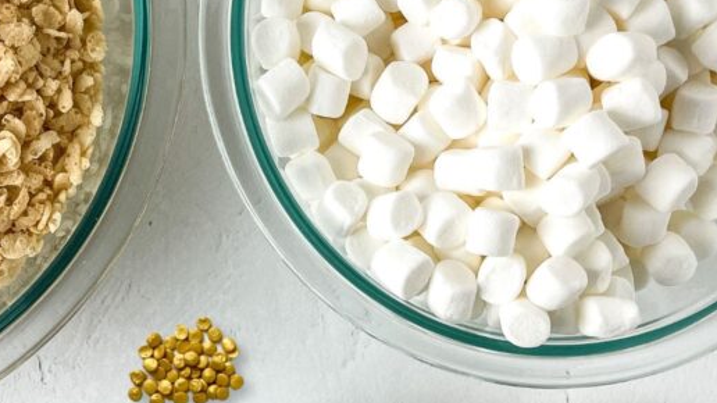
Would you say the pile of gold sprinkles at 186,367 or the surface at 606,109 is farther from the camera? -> Between the pile of gold sprinkles at 186,367 and the surface at 606,109, the greater distance from the camera belongs to the pile of gold sprinkles at 186,367.
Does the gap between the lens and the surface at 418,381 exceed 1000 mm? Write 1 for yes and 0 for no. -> 0
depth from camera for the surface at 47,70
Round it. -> From the viewpoint of this photo, the surface at 47,70 is 52 cm away.
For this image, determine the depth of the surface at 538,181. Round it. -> Relative to the camera, the surface at 538,181 sits at a depth of 53 cm.
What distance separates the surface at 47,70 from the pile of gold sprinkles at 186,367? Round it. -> Going straight from the surface at 47,70 to the pile of gold sprinkles at 186,367 covers 16 cm.
